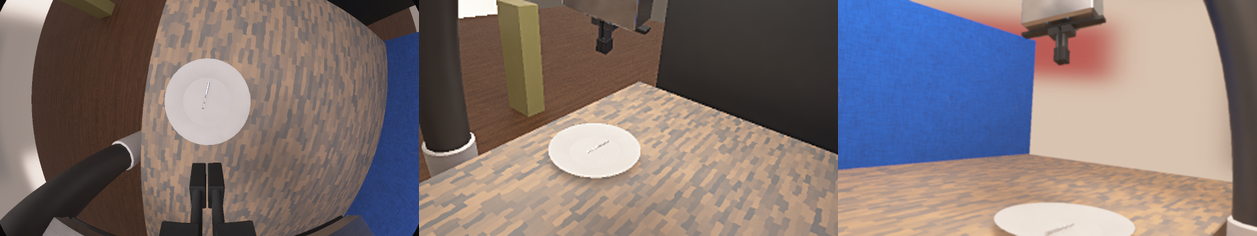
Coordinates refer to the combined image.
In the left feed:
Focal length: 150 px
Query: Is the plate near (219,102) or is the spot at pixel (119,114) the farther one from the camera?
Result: The spot at pixel (119,114) is the farther one.
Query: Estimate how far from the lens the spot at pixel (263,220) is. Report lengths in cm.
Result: I'd estimate 35.0 centimeters.
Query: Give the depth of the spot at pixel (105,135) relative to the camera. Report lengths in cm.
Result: 128.9 centimeters, roughly.
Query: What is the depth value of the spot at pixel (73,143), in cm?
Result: About 141.3 centimeters from the camera.
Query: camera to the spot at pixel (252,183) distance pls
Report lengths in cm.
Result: I'd estimate 33.4 centimeters.
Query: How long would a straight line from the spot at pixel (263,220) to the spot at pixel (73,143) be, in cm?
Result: ~234.5 centimeters
